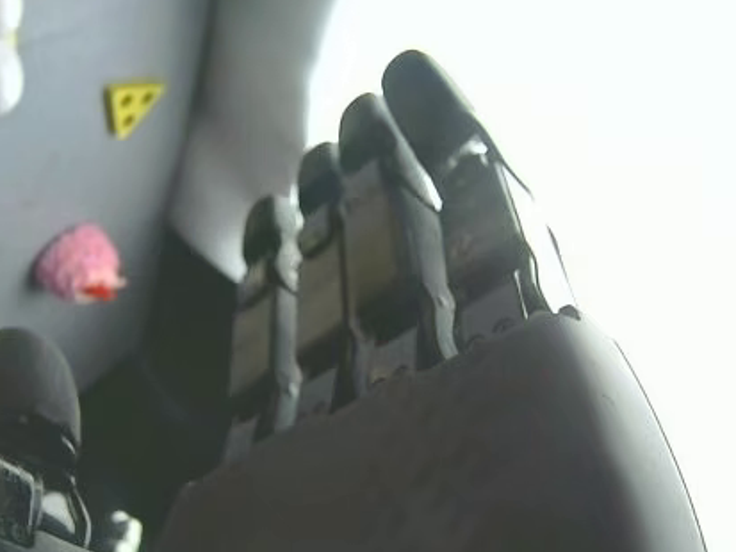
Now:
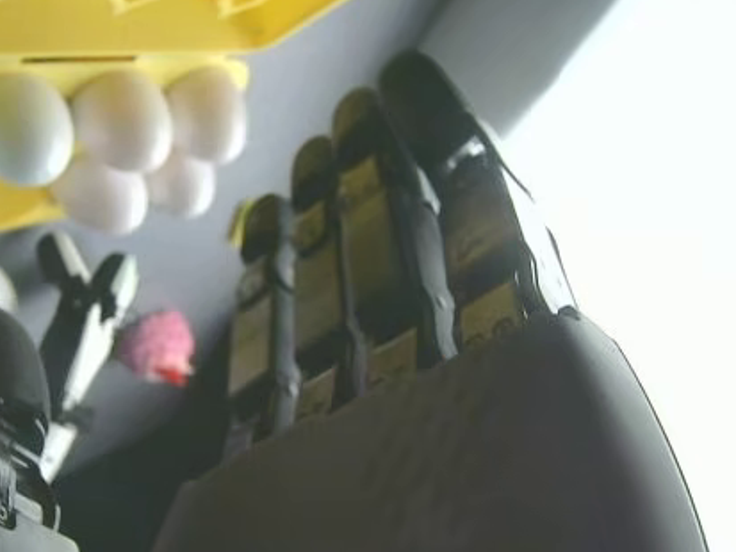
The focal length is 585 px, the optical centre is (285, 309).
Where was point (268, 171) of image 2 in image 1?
[121, 43]
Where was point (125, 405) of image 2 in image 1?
[84, 330]
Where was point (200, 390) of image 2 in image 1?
[162, 299]
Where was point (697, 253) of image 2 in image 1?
[598, 22]
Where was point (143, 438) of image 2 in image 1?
[122, 358]
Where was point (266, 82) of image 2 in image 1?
out of view
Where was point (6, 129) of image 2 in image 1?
out of view
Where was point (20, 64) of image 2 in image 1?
out of view
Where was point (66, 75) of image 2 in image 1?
out of view
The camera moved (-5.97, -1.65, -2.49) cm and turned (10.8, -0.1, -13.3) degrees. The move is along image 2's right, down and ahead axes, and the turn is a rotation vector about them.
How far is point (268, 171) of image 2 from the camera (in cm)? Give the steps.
Same point in image 1: (121, 43)
Lens distortion: small
Without the rotation = (121, 43) rotated by (-10.8, 0.1, 13.3) degrees = (182, 139)
Disparity in x = 182 - 268 = -86 px
Pixels from centre = 182 - 285 = -103 px
Depth = (focal length × move right - pixels from centre × move ahead) / disparity = (585 × (-5.97) - (-103) × (-2.49)) / (-86) = (-3492.45 - 256.47) / (-86) = -3748.92 / (-86) = 43.6 cm
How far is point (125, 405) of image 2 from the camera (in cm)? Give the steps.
Same point in image 1: (84, 330)
Lens distortion: small
Without the rotation = (84, 330) rotated by (-10.8, 0.1, 13.3) degrees = (69, 393)
Disparity in x = 69 - 125 = -56 px
Pixels from centre = 69 - 285 = -216 px
Depth = (focal length × move right - pixels from centre × move ahead) / disparity = (585 × (-5.97) - (-216) × (-2.49)) / (-56) = (-3492.45 - 537.84) / (-56) = -4030.29 / (-56) = 72.0 cm
